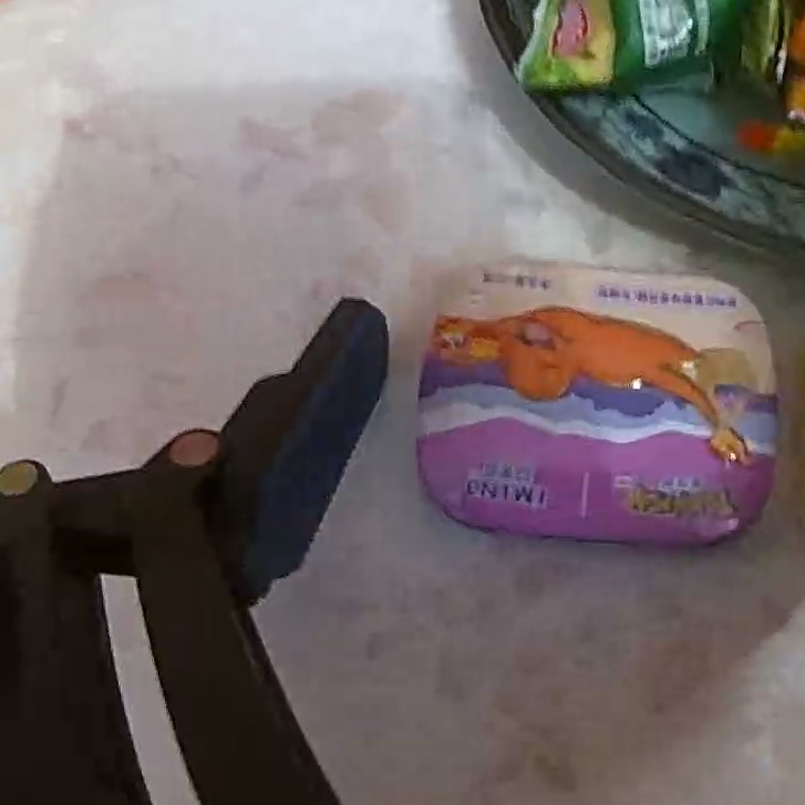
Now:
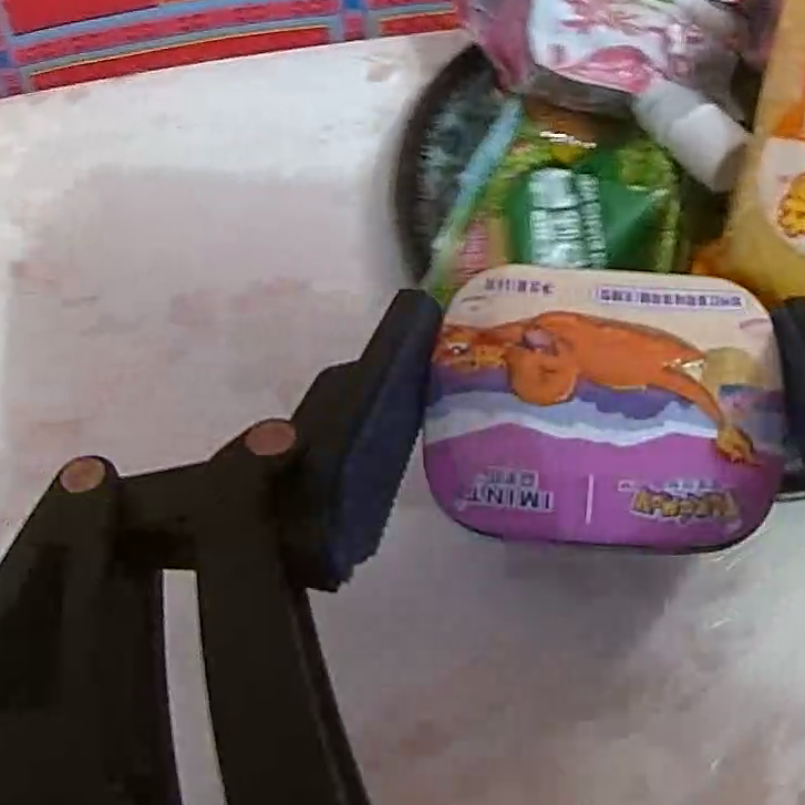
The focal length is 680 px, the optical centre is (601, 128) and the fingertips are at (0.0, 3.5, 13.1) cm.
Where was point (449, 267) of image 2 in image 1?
[546, 42]
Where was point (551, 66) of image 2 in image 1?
out of view
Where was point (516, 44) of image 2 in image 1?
out of view
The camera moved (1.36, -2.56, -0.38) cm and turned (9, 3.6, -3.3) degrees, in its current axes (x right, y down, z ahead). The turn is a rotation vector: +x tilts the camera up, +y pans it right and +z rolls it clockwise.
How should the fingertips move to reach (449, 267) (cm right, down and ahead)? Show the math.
Match in image 1: (546, 42)
Lens distortion: small
With the camera's turn undone = (546, 42) rotated by (-9, -3.6, 3.3) degrees = (505, 145)
Parallax in y = 145 - 267 = -122 px
Pixels from centre = 145 - 128 = 17 px
Depth = (focal length * move down - pixels from centre * move ahead) / parallax = (680 * (-2.56) - 17 * (-0.38)) / (-122) = (-1740.8 - (-6.46)) / (-122) = -1734.34 / (-122) = 14.2 cm
Right of the camera ~ -3.3 cm
Down from the camera ~ 3.0 cm
From the fingertips = (right, down, depth) - fingertips = (-3.3, 3.0, 14.2) - (0.0, 3.5, 13.1) = (-3.3, -0.5, 1.1) cm
Between the fingers? maybe
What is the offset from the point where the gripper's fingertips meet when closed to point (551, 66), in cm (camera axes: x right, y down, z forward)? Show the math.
Match in image 1: out of view, so can't triangulate
Depth ~ 15.2 cm
Right of the camera = (x - centre x) * depth / focal length = (551 - 601) * 15.2 / 680 = -1.1 cm
Down from the camera = (y - centre y) * depth / focal length = (66 - 128) * 15.2 / 680 = -1.4 cm
From the fingertips = (right, down, depth) - fingertips = (-1.1, -1.4, 15.2) - (0.0, 3.5, 13.1) = (-1.1, -4.9, 2.1) cm
Between the fingers? no
